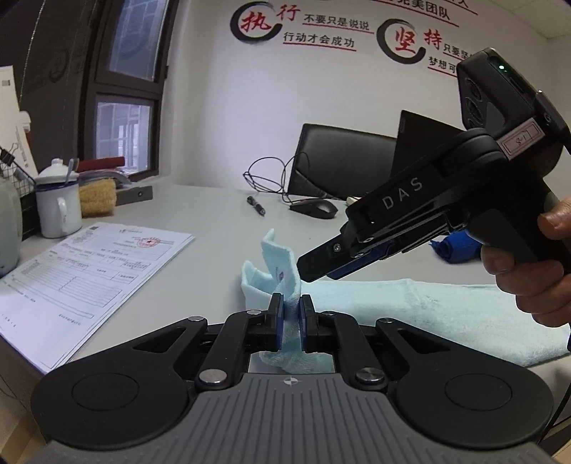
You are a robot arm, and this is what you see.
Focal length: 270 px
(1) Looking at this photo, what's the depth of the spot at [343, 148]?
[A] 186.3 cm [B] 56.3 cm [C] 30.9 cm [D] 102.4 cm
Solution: [D]
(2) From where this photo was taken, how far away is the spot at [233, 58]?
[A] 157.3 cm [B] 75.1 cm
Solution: [A]
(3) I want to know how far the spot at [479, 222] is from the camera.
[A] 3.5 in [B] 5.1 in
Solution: [B]
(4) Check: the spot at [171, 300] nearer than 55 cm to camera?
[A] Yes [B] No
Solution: [A]
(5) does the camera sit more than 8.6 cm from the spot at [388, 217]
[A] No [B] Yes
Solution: [B]
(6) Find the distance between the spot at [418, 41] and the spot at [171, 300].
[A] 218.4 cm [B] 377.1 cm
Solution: [A]
